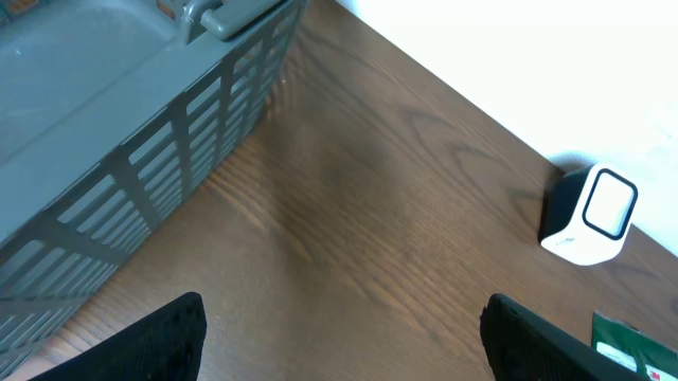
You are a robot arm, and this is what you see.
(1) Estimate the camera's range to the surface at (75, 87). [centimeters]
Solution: Roughly 33.8 cm.
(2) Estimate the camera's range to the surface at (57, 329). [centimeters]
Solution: Roughly 27.5 cm.
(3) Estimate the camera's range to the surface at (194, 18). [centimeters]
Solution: Roughly 11.4 cm.
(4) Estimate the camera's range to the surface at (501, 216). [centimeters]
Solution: Roughly 49.1 cm.
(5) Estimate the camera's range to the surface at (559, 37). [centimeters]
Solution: Roughly 41.4 cm.
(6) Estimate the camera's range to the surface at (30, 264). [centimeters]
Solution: Roughly 13.6 cm.
